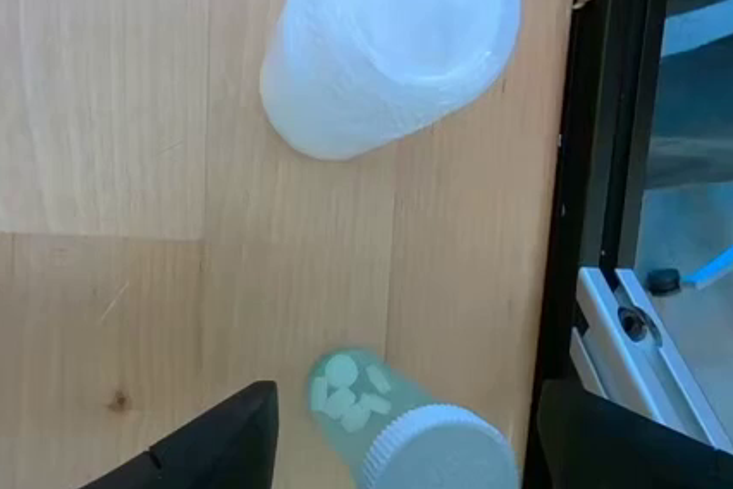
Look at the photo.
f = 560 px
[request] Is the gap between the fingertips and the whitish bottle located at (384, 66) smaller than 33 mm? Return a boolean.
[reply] false
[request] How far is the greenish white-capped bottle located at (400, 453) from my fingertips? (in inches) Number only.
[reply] 0.9
